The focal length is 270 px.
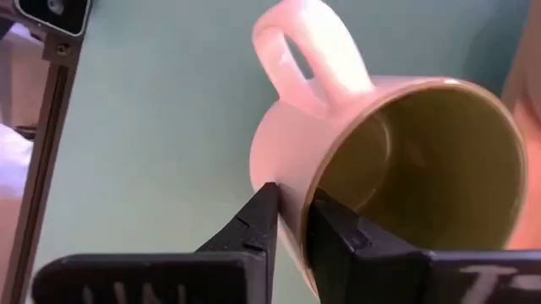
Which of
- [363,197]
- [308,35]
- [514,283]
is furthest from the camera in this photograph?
[363,197]

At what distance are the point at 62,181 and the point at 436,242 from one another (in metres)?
0.228

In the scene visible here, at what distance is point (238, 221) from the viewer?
0.073m

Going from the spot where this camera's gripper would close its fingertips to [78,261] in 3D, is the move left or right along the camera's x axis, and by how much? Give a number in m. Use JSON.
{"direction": "left", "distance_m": 0.035}

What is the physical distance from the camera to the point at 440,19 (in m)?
0.184

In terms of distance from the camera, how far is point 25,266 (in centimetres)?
19.2

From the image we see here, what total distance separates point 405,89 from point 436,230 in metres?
0.076

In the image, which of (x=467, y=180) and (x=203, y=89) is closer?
(x=467, y=180)

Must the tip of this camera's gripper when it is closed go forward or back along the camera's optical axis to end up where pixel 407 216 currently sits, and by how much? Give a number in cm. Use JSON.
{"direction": "forward", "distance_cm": 2.4}

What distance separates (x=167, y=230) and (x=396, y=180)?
0.152 meters

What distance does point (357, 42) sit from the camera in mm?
184

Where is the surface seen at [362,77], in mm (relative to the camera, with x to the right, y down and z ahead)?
(30, -24, 90)

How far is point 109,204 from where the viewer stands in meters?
0.189

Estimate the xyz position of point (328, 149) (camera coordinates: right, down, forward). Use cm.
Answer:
(1.7, -0.1, 8.0)

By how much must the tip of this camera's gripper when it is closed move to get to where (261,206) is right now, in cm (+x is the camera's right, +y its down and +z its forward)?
(-1.3, -0.2, -2.6)

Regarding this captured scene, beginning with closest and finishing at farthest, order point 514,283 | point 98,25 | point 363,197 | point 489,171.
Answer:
point 514,283
point 489,171
point 363,197
point 98,25

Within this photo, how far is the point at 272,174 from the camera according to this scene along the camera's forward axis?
108 mm

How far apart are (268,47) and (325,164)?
2.04 inches

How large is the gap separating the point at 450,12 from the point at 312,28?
0.513 ft

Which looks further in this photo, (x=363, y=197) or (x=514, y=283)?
(x=363, y=197)

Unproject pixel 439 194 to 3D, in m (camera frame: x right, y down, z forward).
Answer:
(0.078, 0.020, 0.126)

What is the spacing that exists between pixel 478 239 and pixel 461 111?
0.053 meters

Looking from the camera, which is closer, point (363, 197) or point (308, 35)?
point (308, 35)

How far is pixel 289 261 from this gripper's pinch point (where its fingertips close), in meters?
0.105

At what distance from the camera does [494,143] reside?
10.3 cm

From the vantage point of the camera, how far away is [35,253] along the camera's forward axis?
7.55 inches

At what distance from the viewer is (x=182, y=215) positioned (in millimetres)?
191
